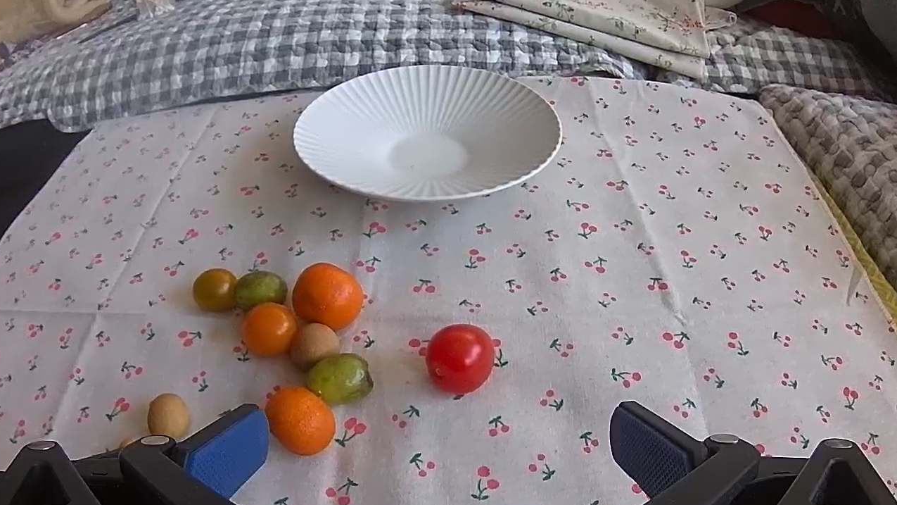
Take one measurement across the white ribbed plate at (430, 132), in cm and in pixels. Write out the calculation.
Physical span ≈ 21.4 cm
Opposite edges: (294, 133), (561, 133)
Span in the image = 561 - 294 = 267 px
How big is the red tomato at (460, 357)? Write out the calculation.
Physical span ≈ 3.7 cm
Opposite edges: (460, 324), (460, 394)
Span in the image = 394 - 324 = 70 px
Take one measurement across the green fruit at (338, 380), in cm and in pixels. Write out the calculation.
Physical span ≈ 2.6 cm
Opposite edges: (331, 356), (345, 403)
Span in the image = sqrt((345 - 331)^2 + (403 - 356)^2) = 49 px
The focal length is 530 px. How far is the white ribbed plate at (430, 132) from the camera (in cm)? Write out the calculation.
Distance from the camera = focal length * physical span / span in the image = 530 * 21.4 / 267 = 42.5 cm
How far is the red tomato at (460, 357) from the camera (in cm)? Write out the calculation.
Distance from the camera = focal length * physical span / span in the image = 530 * 3.7 / 70 = 28.0 cm
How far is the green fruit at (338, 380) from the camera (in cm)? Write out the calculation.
Distance from the camera = focal length * physical span / span in the image = 530 * 2.6 / 49 = 28.1 cm
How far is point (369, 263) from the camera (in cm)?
35.6
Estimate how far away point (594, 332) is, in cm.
30.6
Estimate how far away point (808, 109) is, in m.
0.44
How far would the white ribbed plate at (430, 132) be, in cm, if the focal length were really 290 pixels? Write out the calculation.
Distance from the camera = focal length * physical span / span in the image = 290 * 21.4 / 267 = 23.2 cm
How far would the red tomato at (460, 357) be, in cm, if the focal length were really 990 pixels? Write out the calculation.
Distance from the camera = focal length * physical span / span in the image = 990 * 3.7 / 70 = 52.3 cm
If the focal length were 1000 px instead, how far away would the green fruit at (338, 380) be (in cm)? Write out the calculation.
Distance from the camera = focal length * physical span / span in the image = 1000 * 2.6 / 49 = 53.1 cm
